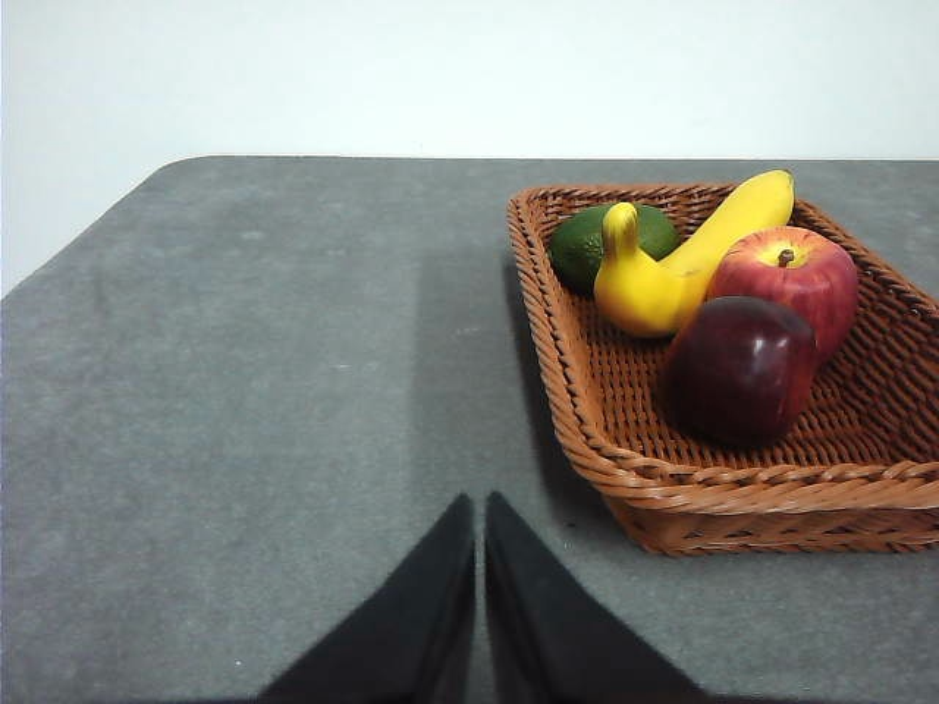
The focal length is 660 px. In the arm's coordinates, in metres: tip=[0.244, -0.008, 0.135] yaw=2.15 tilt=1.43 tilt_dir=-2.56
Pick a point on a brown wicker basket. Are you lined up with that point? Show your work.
Brown wicker basket: pixel (690, 475)
Going straight down, the gripper lands: below the image
Error right in the image ≈ 0.065 m
Error up in the image ≈ 0.076 m
Image right, in the arm's axes = (cos(yaw), sin(yaw)) = (cos(2.15), sin(2.15)) = (-0.547, 0.837)
Image up, in the arm's axes = (-sin(yaw), cos(yaw)) = (-0.837, -0.547)
Move = error right * image right + error up * image up = 0.065 * (-0.547, 0.837) + 0.076 * (-0.837, -0.547) = (-0.099, 0.013) m
Target = tip + move = (0.244, -0.008) + (-0.099, 0.013) = (0.145, 0.005) m
Length of the move = sqrt((-0.099)^2 + 0.013^2) = 0.100 m
Lined up (within 0.02 m)? 0.100 >= 0.02, so no
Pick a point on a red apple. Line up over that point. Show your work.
Red apple: pixel (785, 280)
Going straight down, the gripper lands: below the image
Error right in the image ≈ 0.141 m
Error up in the image ≈ 0.198 m
Image right, in the arm's axes = (cos(yaw), sin(yaw)) = (cos(2.15), sin(2.15)) = (-0.547, 0.837)
Image up, in the arm's axes = (-sin(yaw), cos(yaw)) = (-0.837, -0.547)
Move = error right * image right + error up * image up = 0.141 * (-0.547, 0.837) + 0.198 * (-0.837, -0.547) = (-0.243, 0.010) m
Target = tip + move = (0.244, -0.008) + (-0.243, 0.010) = (0.001, 0.002) m
Length of the move = sqrt((-0.243)^2 + 0.010^2) = 0.243 m
Lined up to begin with (within 0.02 m)? 0.243 >= 0.02, so no
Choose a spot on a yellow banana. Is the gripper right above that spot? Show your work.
Yellow banana: pixel (690, 264)
Going straight down, the gripper lands: below the image
Error right in the image ≈ 0.114 m
Error up in the image ≈ 0.254 m
Image right, in the arm's axes = (cos(yaw), sin(yaw)) = (cos(2.15), sin(2.15)) = (-0.547, 0.837)
Image up, in the arm's axes = (-sin(yaw), cos(yaw)) = (-0.837, -0.547)
Move = error right * image right + error up * image up = 0.114 * (-0.547, 0.837) + 0.254 * (-0.837, -0.547) = (-0.275, -0.044) m
Target = tip + move = (0.244, -0.008) + (-0.275, -0.044) = (-0.031, -0.052) m
Length of the move = sqrt((-0.275)^2 + (-0.044)^2) = 0.278 m
Lined up (within 0.02 m)? 0.278 >= 0.02, so no
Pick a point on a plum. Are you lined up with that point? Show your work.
Plum: pixel (737, 368)
Going straight down, the gripper lands: below the image
Error right in the image ≈ 0.105 m
Error up in the image ≈ 0.148 m
Image right, in the arm's axes = (cos(yaw), sin(yaw)) = (cos(2.15), sin(2.15)) = (-0.547, 0.837)
Image up, in the arm's axes = (-sin(yaw), cos(yaw)) = (-0.837, -0.547)
Move = error right * image right + error up * image up = 0.105 * (-0.547, 0.837) + 0.148 * (-0.837, -0.547) = (-0.181, 0.007) m
Target = tip + move = (0.244, -0.008) + (-0.181, 0.007) = (0.063, -0.001) m
Length of the move = sqrt((-0.181)^2 + 0.007^2) = 0.181 m
Lined up (within 0.02 m)? 0.181 >= 0.02, so no
